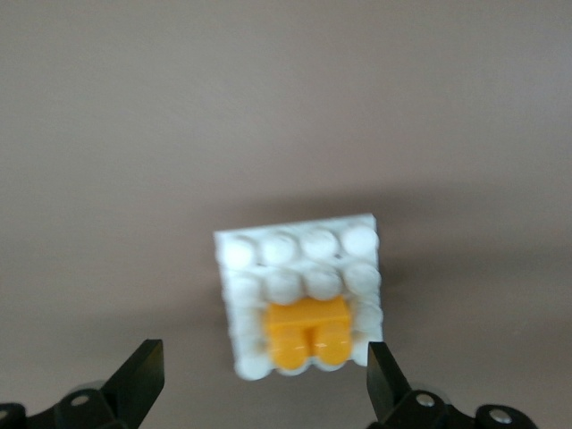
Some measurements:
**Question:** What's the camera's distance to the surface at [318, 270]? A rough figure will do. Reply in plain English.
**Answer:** In this image, the depth of the surface at [318, 270] is roughly 11 inches.

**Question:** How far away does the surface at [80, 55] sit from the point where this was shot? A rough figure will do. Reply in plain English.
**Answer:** From the lens, the surface at [80, 55] is about 10 inches away.

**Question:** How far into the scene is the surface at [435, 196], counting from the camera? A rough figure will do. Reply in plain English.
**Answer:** The camera sees the surface at [435, 196] at a depth of 11 inches.

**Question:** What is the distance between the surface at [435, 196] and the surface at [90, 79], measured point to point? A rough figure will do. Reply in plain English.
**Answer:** The real-world distance between the surface at [435, 196] and the surface at [90, 79] is approximately 11 inches.

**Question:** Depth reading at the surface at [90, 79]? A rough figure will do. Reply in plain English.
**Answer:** From the viewpoint of this photo, the surface at [90, 79] is 10 inches away.

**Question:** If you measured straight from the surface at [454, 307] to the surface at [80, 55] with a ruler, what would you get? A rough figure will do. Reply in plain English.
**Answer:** A string stretched from the surface at [454, 307] to the surface at [80, 55] would measure 14 inches.

